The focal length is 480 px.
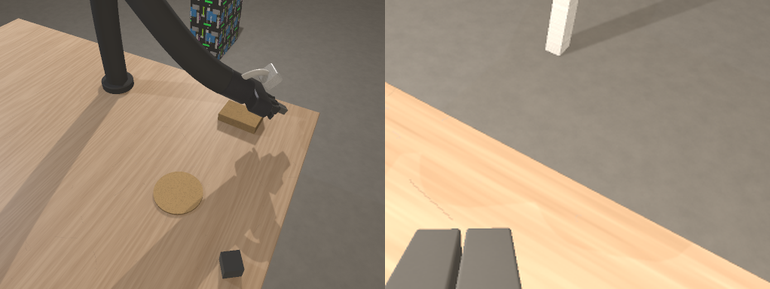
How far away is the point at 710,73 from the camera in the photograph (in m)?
1.814

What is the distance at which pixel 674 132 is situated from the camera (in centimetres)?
156.5

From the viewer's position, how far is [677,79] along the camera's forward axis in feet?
5.758

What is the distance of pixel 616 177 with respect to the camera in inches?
54.69

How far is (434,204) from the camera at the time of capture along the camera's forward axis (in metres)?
0.171

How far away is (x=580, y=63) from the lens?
5.663 ft

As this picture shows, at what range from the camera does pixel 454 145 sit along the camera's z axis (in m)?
0.192

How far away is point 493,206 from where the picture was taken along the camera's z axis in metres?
0.176
